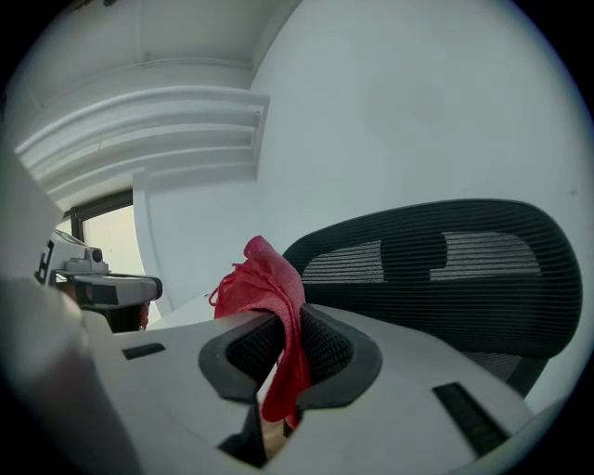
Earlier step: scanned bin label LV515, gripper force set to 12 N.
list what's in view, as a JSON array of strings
["pinkish-red cloth", "white and black gripper", "black mesh chair", "second white and black device at left", "white wall", "window"]
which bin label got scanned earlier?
The scanned bin label was LV515.
From the camera's point of view, is the spot at pixel x=279, y=200 more than 200 cm away? (yes/no)
no
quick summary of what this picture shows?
A fisheye view of a white and black gripper with a pinkish-red cloth between its jaws, with a black mesh chair and a white wall behind.
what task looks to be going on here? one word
Grasping
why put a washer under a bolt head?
A washer spreads the clamping load over a larger area and protects the surface from damage.
